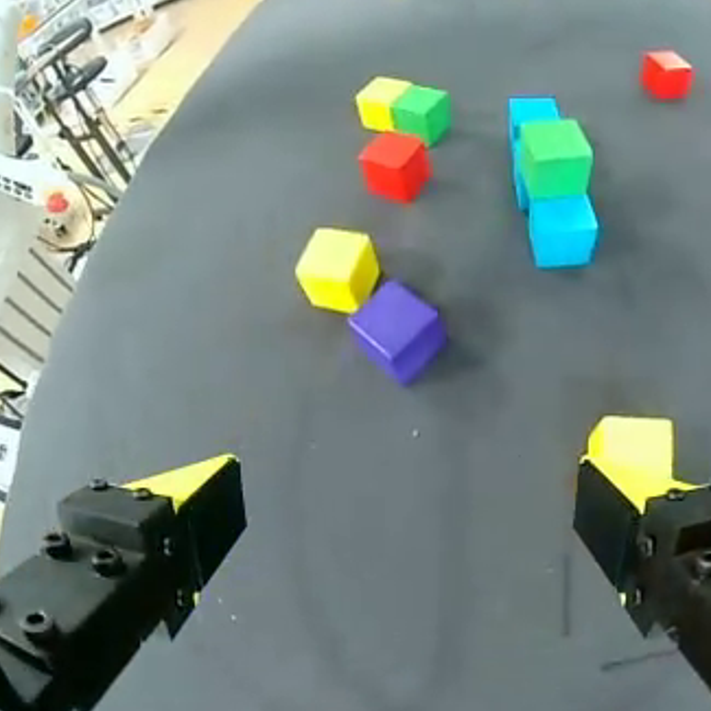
The purple cube seen at (399, 329): how wide? Reply in plain English.
Answer: Edge to edge, the purple cube seen at (399, 329) spans 39 millimetres.
Find the depth of the yellow cube seen at (335, 272). Reply in plain English.
Answer: The camera sees the yellow cube seen at (335, 272) at a depth of 217 millimetres.
